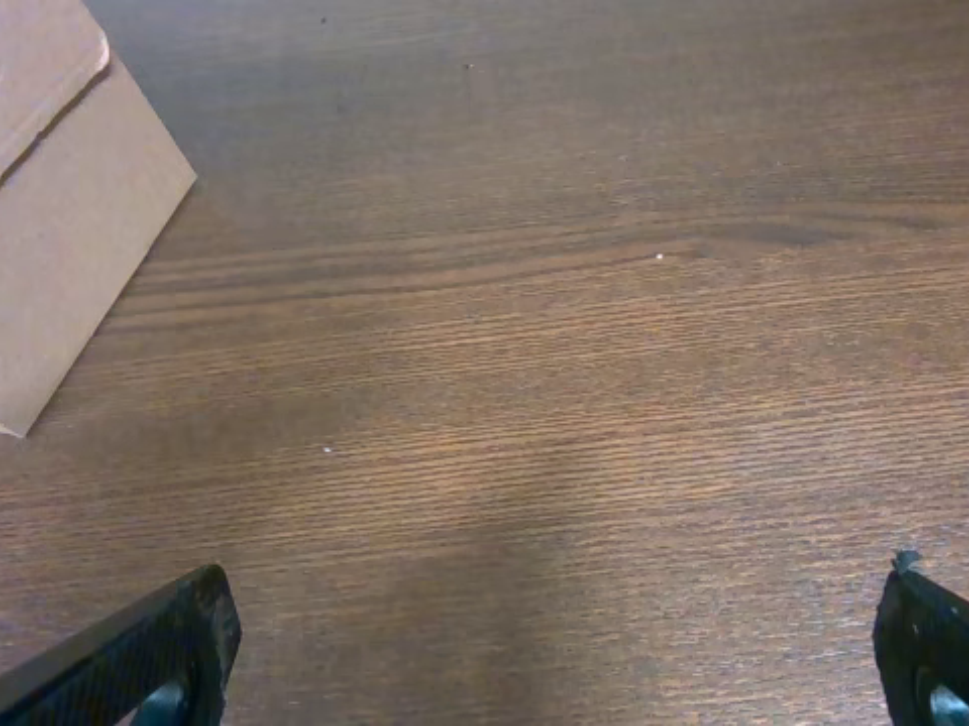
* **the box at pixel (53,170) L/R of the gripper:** Left
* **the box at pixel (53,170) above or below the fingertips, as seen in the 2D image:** Above
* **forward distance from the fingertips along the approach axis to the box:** 15.9 centimetres
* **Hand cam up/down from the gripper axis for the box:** Up
